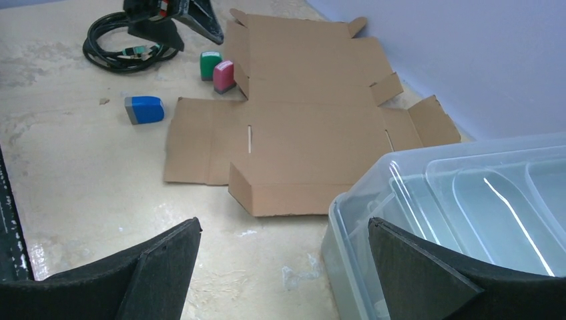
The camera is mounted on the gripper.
the depth move for the cardboard @ 288,145 to reach the box @ 468,195, relative to the camera, is closer
Best lateral move for the gripper to clear the box @ 468,195: left.
The answer for where the cardboard @ 288,145 is vertically in the image relative to the box @ 468,195 is up.
